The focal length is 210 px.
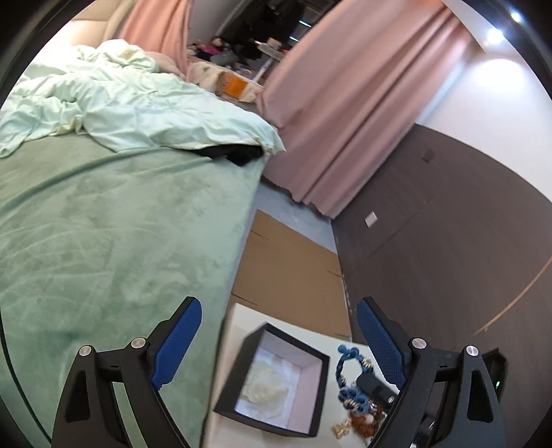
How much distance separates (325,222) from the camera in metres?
1.809

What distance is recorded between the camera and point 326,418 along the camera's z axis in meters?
0.223

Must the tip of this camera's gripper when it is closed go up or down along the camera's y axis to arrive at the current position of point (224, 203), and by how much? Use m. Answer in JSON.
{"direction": "up", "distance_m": 0.115}

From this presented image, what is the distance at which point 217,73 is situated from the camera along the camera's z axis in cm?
114.8

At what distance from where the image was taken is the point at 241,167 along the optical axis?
626 mm

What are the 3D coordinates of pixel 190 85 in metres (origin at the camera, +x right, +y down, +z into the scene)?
(-0.447, -0.793, 0.808)

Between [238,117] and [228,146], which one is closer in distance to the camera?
[228,146]

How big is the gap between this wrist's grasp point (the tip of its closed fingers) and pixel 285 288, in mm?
908

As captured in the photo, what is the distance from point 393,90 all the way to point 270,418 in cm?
171.1

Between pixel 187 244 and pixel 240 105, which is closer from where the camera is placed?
pixel 187 244

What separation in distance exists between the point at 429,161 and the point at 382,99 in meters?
0.540

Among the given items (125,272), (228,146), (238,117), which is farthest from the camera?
(238,117)

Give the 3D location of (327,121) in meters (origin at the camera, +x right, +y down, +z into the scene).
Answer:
(0.337, -0.800, 1.253)

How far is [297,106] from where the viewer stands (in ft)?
4.005

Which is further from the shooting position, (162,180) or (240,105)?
(240,105)

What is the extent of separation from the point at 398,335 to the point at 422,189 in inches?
49.83

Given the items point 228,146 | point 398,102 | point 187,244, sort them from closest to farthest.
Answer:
point 187,244
point 228,146
point 398,102

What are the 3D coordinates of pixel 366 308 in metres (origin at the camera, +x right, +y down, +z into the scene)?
(0.044, 0.035, 0.096)

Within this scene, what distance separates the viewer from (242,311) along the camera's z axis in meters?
0.289

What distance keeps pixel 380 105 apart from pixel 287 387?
1601 millimetres

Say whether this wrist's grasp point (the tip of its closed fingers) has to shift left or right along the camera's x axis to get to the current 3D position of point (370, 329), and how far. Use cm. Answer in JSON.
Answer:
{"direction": "right", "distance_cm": 4.5}

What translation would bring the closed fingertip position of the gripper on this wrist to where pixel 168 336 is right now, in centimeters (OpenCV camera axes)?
(-4.5, 0.5, -5.8)

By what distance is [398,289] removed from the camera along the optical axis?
2.934ft

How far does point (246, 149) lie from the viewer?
0.610 meters

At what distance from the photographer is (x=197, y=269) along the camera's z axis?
0.978 ft

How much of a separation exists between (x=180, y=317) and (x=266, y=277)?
0.918 meters

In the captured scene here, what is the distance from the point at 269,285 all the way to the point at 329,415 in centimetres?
75.7
